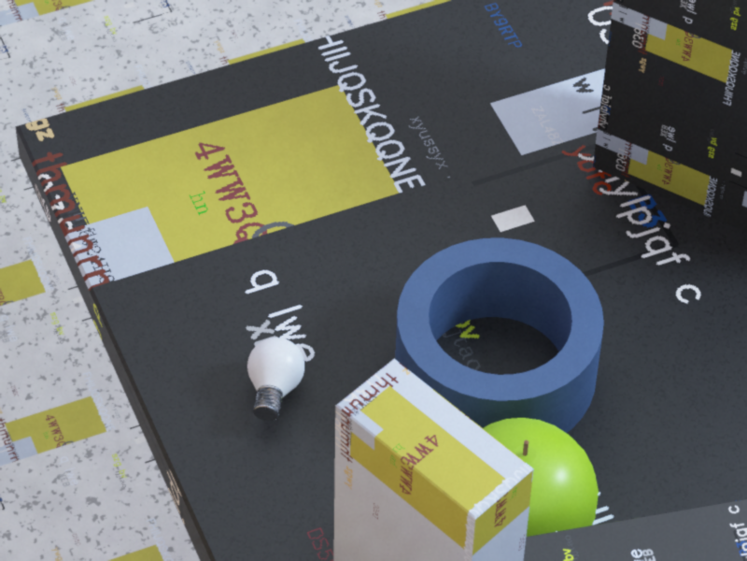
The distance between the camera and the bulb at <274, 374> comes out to 1.40m.
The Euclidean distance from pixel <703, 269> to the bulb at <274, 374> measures 0.26m.
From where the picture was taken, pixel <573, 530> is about 1.28m away.
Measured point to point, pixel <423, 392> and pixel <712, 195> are 0.35m apart.
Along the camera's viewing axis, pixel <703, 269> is 1.48m out.
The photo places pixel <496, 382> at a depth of 1.37m.
